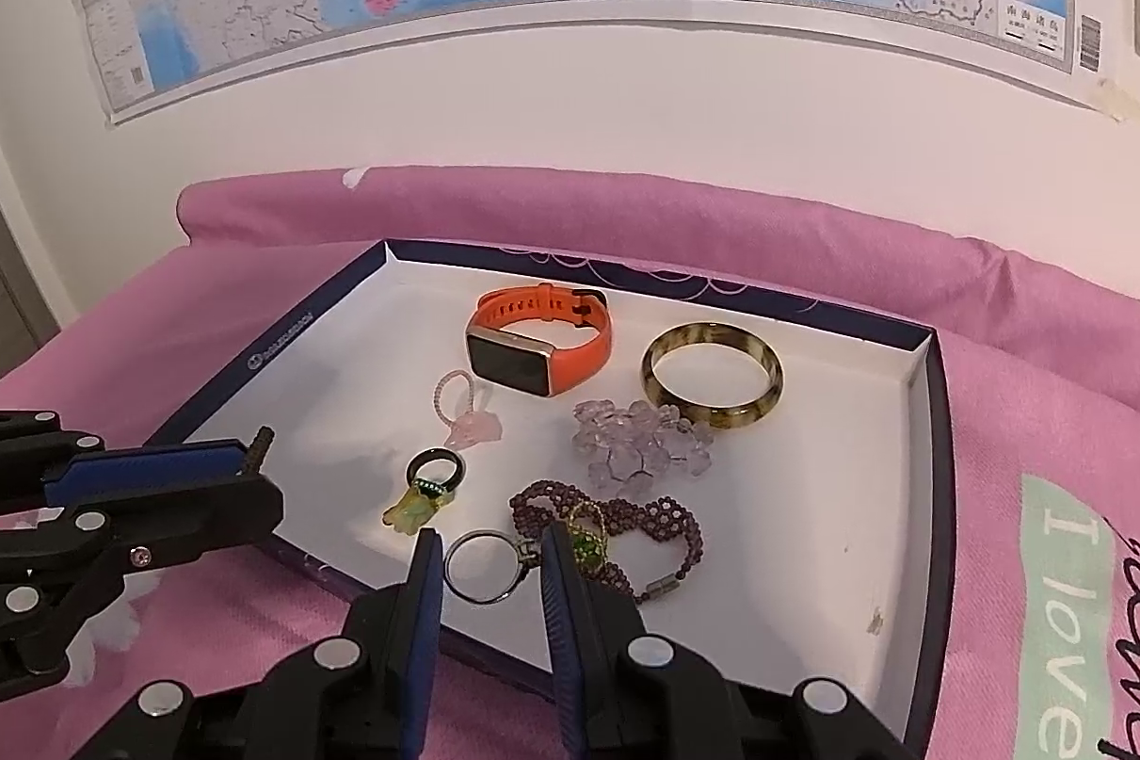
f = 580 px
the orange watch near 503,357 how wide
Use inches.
2.5 in
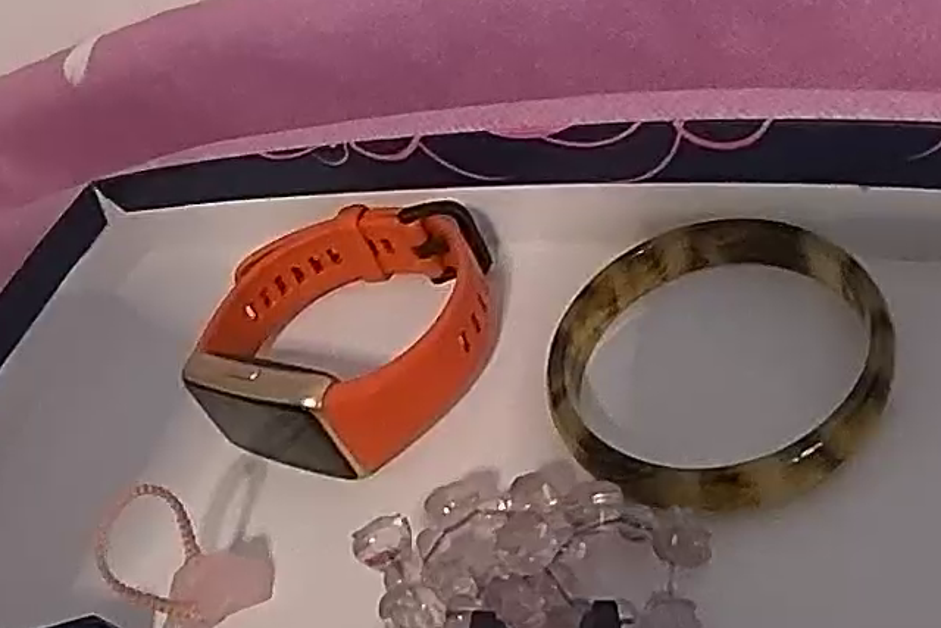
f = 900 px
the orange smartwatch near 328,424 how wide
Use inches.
2.7 in
